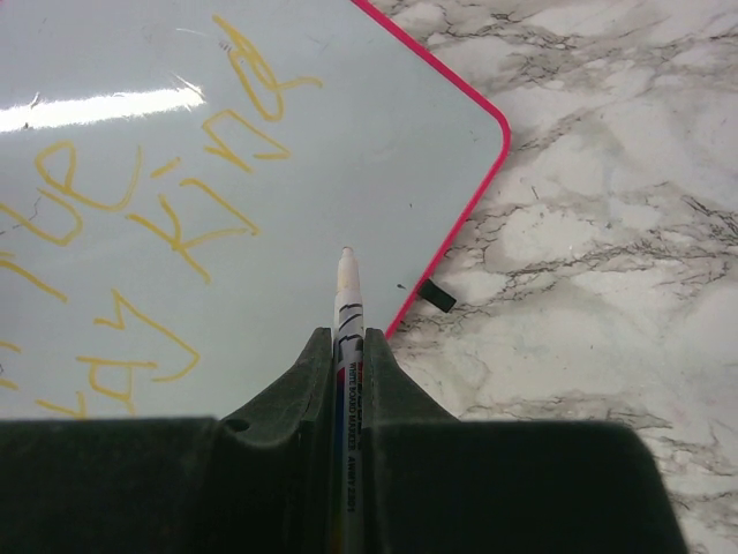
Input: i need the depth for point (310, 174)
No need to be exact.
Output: 12 in
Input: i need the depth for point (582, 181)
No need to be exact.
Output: 13 in
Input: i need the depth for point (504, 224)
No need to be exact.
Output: 14 in
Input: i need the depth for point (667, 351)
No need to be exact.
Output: 12 in
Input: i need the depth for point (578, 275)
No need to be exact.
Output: 13 in
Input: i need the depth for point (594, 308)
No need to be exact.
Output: 13 in
